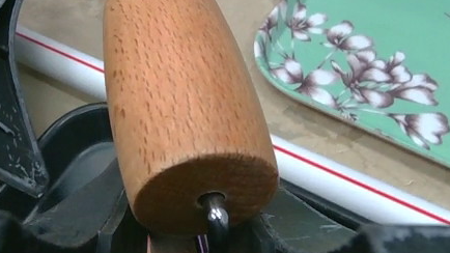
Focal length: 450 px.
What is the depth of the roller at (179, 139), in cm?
8.3
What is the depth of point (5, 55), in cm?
26.1
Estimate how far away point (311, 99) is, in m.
0.285
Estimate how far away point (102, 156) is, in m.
0.287
